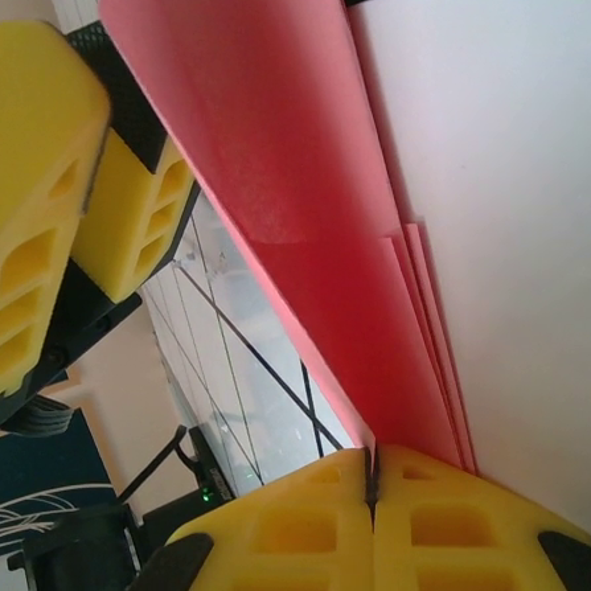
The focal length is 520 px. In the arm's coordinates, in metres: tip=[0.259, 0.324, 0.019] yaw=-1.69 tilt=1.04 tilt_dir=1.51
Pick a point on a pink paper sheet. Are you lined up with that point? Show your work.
Pink paper sheet: at (237, 48)
Where the gripper would land if lowered vertically: (416, 456)
Error right in the picture ≈ -0.019 m
Error up in the picture ≈ 0.070 m
Picture right, in the arm's axes = (cos(yaw), sin(yaw)) = (cos(-1.69), sin(-1.69)) = (-0.119, -0.993)
Picture up, in the arm's axes = (-sin(yaw), cos(yaw)) = (0.993, -0.119)
Move = error right * picture right + error up * picture up = -0.019 * (-0.119, -0.993) + 0.070 * (0.993, -0.119) = (0.072, 0.011) m
Target = tip + move = (0.259, 0.324) + (0.072, 0.011) = (0.331, 0.335) m
Length of the move = sqrt(0.072^2 + 0.011^2) = 0.073 m
Lined up (within 0.02 m)? 0.073 >= 0.02, so no
